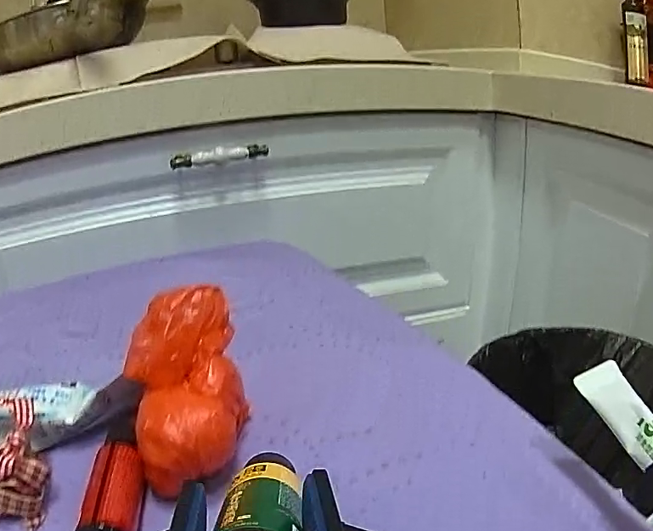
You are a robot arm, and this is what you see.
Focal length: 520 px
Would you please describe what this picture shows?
A gripper holds a green item with a yellow band and a dark top over a purple surface with an orange plastic bag, a red cylindrical object and other small items, with a black-lined bin, white cabinets and a beige countertop beyond.
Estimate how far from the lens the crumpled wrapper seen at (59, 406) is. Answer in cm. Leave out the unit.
22.4
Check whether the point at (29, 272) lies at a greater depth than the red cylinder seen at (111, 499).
yes
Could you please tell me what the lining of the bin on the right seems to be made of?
Black plastic
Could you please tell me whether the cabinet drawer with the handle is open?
No, it's closed.
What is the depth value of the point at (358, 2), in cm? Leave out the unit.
117.6
